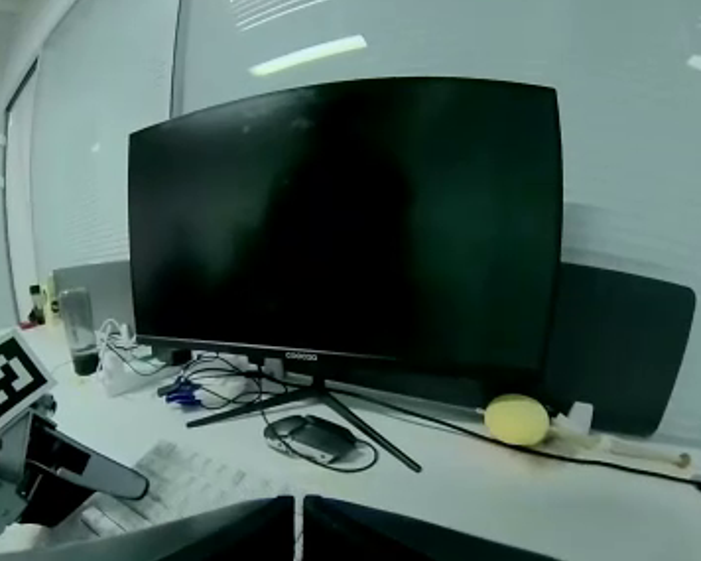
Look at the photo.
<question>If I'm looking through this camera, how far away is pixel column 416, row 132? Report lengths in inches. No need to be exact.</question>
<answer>About 14 inches</answer>
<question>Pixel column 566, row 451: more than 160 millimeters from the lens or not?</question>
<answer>Yes</answer>
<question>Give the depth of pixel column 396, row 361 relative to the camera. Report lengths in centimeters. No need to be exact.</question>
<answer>About 37 centimeters</answer>
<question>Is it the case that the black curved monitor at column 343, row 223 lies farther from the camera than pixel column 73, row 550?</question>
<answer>Yes</answer>
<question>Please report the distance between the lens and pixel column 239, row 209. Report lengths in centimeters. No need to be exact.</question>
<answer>About 39 centimeters</answer>
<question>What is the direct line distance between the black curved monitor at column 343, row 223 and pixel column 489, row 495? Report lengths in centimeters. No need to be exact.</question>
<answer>About 35 centimeters</answer>
